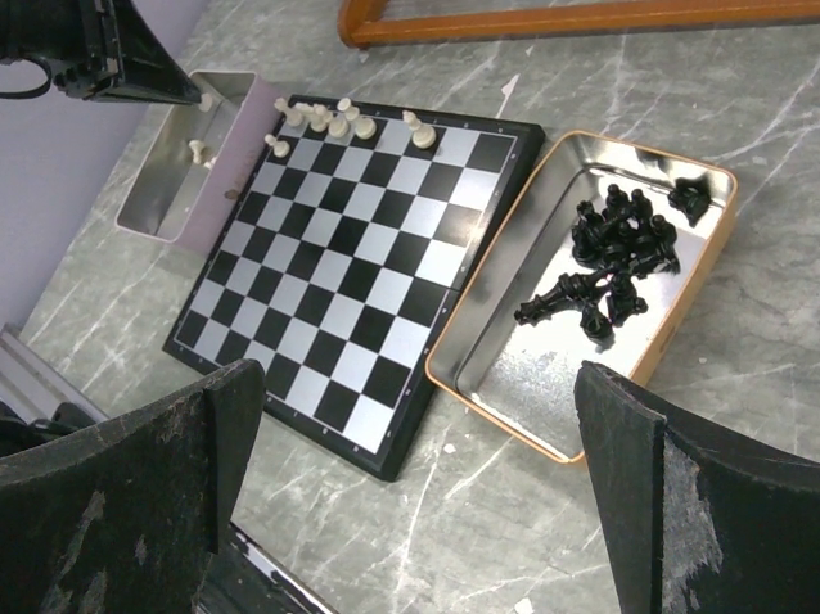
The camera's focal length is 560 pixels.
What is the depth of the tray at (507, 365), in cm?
35.9
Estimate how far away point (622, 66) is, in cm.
42.2
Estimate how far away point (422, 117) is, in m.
0.474
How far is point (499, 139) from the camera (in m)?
0.430
